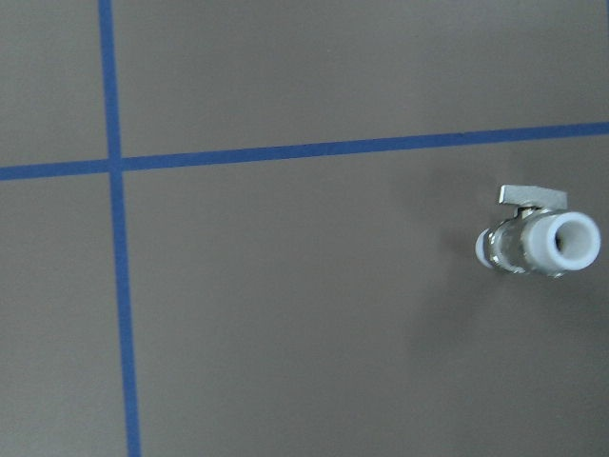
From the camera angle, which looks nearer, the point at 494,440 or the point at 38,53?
the point at 38,53

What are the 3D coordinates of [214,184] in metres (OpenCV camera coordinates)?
(-0.070, -0.036, 0.343)

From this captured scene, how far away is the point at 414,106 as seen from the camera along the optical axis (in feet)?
1.152

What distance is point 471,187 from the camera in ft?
1.163

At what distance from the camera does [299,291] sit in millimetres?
349

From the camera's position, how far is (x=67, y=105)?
0.336 metres

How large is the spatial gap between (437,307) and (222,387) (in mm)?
182

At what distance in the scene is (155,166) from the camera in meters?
0.341

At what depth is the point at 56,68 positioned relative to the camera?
1.100 ft

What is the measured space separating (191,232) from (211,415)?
144 millimetres

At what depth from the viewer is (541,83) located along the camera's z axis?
14.03 inches

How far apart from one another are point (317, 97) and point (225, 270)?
0.505ft

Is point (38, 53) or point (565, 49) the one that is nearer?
point (38, 53)

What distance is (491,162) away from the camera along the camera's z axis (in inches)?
13.98

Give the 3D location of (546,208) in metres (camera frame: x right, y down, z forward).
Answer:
(0.164, -0.015, 0.299)

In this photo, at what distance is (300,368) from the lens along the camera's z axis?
0.350 metres

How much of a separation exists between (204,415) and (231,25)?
30.5cm

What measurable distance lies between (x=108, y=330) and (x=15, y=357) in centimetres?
7.3

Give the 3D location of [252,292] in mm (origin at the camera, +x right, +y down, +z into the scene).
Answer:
(-41, 49, 347)

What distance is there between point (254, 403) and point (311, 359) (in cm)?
5.6

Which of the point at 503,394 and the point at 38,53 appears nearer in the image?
the point at 38,53
